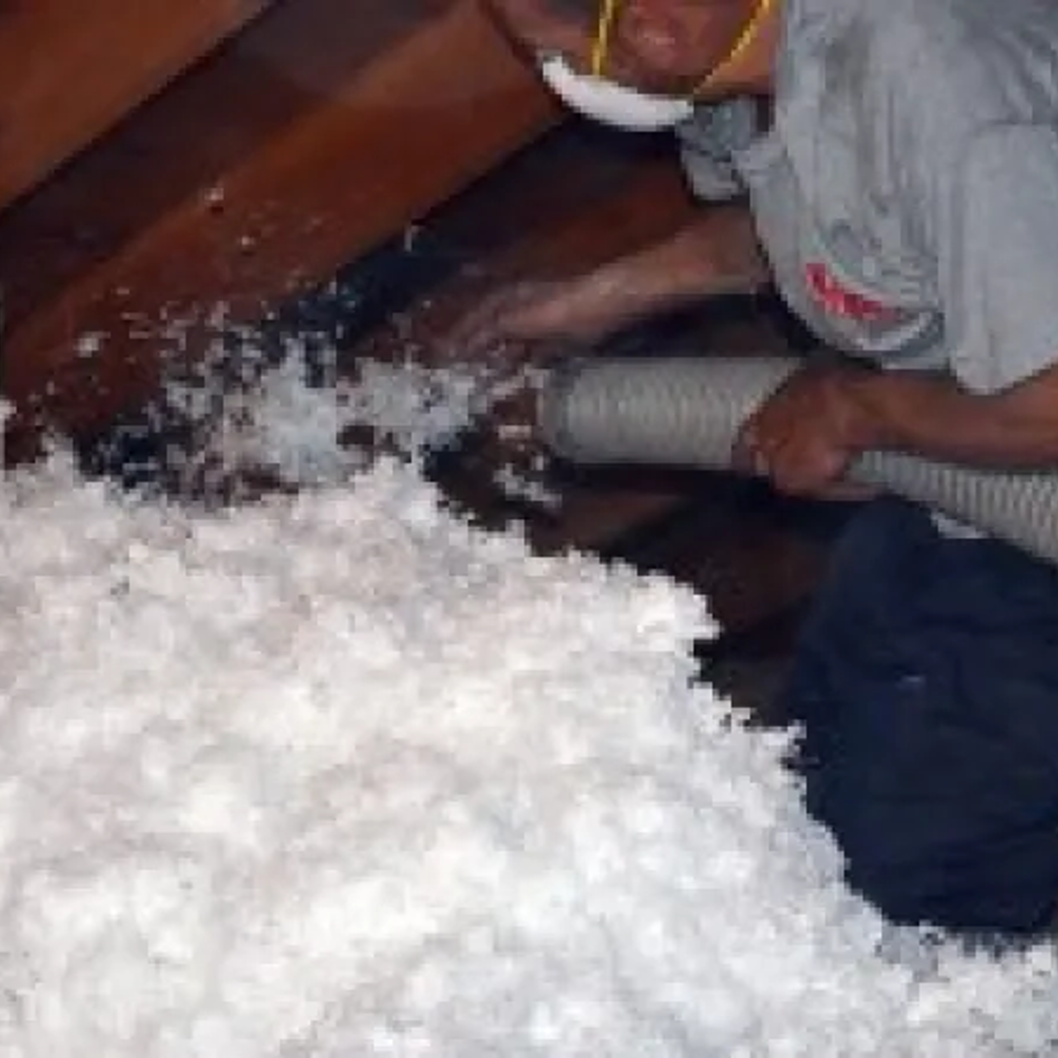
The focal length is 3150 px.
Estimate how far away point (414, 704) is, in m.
2.324
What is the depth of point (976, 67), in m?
2.400
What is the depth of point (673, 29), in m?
2.529
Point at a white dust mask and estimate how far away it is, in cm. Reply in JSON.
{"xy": [612, 99], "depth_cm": 264.2}
